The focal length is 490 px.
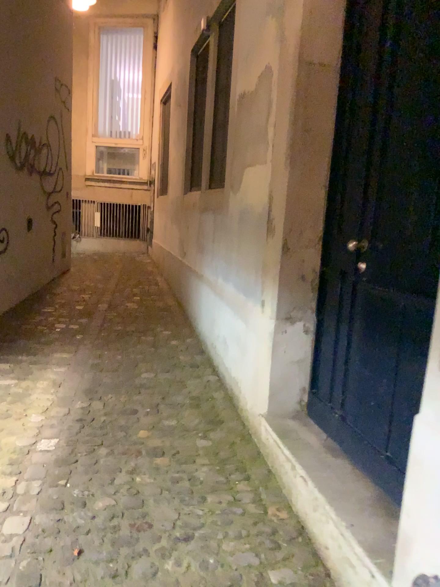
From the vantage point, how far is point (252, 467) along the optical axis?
2133 millimetres

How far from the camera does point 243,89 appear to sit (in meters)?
2.74

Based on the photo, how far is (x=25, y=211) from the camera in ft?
14.1

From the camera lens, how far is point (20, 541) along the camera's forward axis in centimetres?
165

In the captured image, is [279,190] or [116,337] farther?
[116,337]

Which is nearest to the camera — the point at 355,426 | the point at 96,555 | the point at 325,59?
the point at 96,555

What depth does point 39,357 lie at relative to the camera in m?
3.13

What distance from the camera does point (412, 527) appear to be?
46.9 inches

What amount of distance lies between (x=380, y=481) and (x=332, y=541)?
272mm

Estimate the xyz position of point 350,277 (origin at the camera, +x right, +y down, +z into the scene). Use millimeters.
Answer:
(548, -40, 2023)

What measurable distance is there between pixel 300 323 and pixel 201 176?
2.47 m

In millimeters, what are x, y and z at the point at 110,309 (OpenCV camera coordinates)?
(-944, 195, 4199)

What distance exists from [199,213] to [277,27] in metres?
1.82

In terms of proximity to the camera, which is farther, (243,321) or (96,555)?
(243,321)

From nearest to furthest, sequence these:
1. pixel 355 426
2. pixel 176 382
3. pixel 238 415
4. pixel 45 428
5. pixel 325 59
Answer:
pixel 355 426 → pixel 325 59 → pixel 45 428 → pixel 238 415 → pixel 176 382

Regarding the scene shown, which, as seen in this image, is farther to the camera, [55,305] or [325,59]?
[55,305]

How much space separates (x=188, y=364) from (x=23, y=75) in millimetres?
2841

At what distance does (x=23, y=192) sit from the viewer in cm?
422

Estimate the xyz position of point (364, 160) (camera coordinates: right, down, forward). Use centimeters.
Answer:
(57, -50, 192)

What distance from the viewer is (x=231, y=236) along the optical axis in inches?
115

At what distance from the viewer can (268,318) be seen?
7.48 ft

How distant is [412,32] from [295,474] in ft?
5.38

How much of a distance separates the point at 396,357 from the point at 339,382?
17.8 inches
